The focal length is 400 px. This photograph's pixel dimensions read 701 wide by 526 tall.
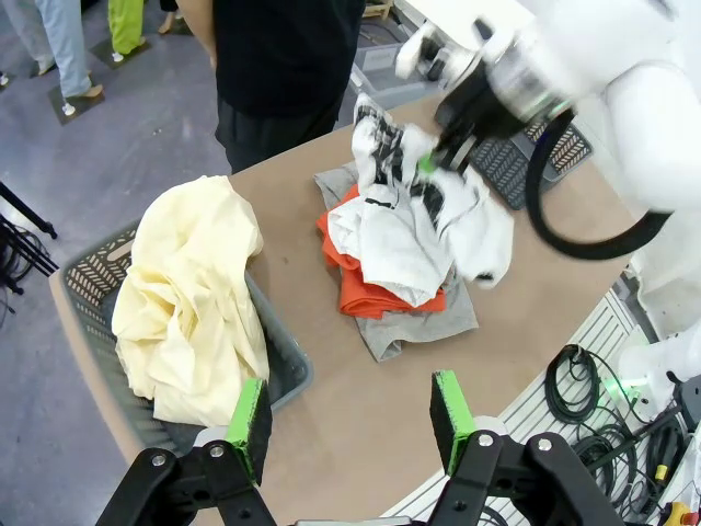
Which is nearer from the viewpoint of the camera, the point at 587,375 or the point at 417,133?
the point at 417,133

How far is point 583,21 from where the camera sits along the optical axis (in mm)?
219

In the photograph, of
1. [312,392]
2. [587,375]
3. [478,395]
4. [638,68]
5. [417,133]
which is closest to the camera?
[638,68]

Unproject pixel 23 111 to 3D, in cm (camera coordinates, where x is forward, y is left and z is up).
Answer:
(160.4, 188.6, 88.6)

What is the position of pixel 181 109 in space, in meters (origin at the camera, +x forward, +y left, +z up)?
(1.765, 0.840, 0.778)

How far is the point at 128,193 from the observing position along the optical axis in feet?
5.059

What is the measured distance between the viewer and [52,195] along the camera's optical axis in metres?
1.464

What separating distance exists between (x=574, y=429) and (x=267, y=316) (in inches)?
29.09

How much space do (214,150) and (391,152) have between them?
145.0cm

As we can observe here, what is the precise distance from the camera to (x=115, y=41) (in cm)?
175.2

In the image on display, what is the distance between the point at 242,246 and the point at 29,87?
2.438m

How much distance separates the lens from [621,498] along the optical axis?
2.216 feet

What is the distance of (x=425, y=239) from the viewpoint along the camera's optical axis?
0.487 m

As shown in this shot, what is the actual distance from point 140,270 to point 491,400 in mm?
552

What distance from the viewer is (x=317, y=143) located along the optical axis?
2.385ft

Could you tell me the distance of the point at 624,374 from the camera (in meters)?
0.784

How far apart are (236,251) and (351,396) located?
0.266m

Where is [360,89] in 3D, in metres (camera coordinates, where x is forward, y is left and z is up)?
(1.906, -0.064, 0.899)

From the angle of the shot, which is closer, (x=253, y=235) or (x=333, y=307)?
(x=253, y=235)

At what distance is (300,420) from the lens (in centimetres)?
53.2

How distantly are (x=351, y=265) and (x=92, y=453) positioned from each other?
1288 mm

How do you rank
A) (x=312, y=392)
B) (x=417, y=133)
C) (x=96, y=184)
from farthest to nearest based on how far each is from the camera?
(x=96, y=184) > (x=312, y=392) > (x=417, y=133)

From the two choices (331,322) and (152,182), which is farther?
(152,182)
